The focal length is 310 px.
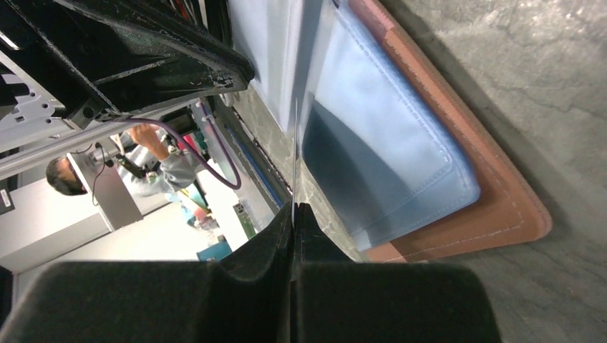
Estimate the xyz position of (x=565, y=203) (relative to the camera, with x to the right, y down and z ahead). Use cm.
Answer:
(5.3, 0.7, 6.3)

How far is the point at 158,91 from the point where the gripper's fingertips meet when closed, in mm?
107

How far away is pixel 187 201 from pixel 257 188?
127.92 inches

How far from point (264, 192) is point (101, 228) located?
3585 millimetres

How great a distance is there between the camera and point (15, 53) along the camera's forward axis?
0.145 metres

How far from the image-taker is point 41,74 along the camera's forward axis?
155mm

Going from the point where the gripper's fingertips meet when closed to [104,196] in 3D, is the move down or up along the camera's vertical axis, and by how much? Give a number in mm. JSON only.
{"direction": "down", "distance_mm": 59}

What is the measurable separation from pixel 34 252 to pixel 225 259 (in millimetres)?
4068

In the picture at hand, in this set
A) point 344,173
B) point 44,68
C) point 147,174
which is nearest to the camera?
point 344,173

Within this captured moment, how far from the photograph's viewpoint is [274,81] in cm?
14.4

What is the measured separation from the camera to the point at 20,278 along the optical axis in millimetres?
3114

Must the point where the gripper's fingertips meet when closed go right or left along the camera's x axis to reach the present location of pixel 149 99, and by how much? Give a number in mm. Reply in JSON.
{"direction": "left", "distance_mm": 86}

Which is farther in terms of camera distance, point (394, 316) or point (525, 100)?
point (525, 100)

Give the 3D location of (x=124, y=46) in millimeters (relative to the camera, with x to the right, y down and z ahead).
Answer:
(-94, -63, 157)

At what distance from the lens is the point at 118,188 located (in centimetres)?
100.3

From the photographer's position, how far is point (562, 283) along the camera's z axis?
0.239 feet

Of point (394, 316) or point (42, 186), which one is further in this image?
point (42, 186)

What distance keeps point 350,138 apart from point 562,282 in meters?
0.071

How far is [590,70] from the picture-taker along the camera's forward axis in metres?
0.050

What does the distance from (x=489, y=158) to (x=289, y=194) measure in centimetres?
22.8

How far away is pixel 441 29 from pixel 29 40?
175 millimetres

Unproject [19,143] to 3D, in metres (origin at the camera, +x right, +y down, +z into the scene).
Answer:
(-0.358, -0.033, 0.380)

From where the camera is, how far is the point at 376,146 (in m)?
0.099

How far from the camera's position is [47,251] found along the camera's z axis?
310.6 centimetres

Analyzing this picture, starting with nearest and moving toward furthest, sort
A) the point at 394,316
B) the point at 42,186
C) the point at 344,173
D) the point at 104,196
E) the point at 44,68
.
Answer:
the point at 394,316
the point at 344,173
the point at 44,68
the point at 104,196
the point at 42,186

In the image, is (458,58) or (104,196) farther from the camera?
(104,196)

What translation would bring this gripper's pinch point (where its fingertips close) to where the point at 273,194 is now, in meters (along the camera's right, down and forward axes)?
(-0.033, 0.008, 0.193)
